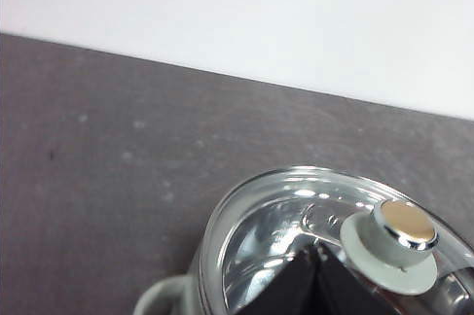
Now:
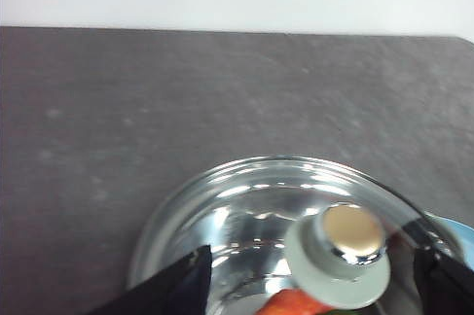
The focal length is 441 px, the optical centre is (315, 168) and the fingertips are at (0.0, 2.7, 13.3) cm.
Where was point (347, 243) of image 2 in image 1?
[402, 228]
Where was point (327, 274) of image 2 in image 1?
[380, 260]
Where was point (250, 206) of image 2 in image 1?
[308, 214]
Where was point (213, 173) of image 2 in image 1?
[283, 173]
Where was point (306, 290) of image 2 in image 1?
[361, 271]
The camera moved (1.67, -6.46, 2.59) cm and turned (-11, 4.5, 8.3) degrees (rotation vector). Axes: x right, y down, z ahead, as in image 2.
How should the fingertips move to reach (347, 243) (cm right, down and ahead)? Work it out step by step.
Match in image 1: (402, 228)
Lens distortion: small
With the camera's turn undone = (402, 228) rotated by (11, -4.5, -8.3) degrees = (368, 133)
Shift in y = 133 − 243 = -110 px
Pixels from centre = 133 − 168 = -35 px
Depth = (focal length × move down − pixels from centre × move ahead) / shift = (441 × (-6.46) − (-35) × 2.59) / (-110) = (-2848.86 − (-90.65)) / (-110) = -2758.21 / (-110) = 25.1 cm
Right of the camera = (x − centre x) × depth / focal length = (347 − 315) × 25.1 / 441 = 1.8 cm
Down from the camera = (y − centre y) × depth / focal length = (243 − 168) × 25.1 / 441 = 4.3 cm
Offset = (right, down, depth) − fingertips = (1.8, 4.3, 25.1) − (0.0, 2.7, 13.3) = (1.8, 1.6, 11.8) cm
Between the fingers? no
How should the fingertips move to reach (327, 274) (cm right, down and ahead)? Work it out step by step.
Match in image 1: (380, 260)
Lens distortion: small
With the camera's turn undone = (380, 260) rotated by (11, -4.5, -8.3) degrees = (350, 166)
Shift in y = 166 − 274 = -108 px
Pixels from centre = 166 − 168 = -2 px
Depth = (focal length × move down − pixels from centre × move ahead) / shift = (441 × (-6.46) − (-2) × 2.59) / (-108) = (-2848.86 − (-5.18)) / (-108) = -2843.68 / (-108) = 26.3 cm
Right of the camera = (x − centre x) × depth / focal length = (327 − 315) × 26.3 / 441 = 0.7 cm
Down from the camera = (y − centre y) × depth / focal length = (274 − 168) × 26.3 / 441 = 6.3 cm
Offset = (right, down, depth) − fingertips = (0.7, 6.3, 26.3) − (0.0, 2.7, 13.3) = (0.7, 3.6, 13.0) cm
Between the fingers? no
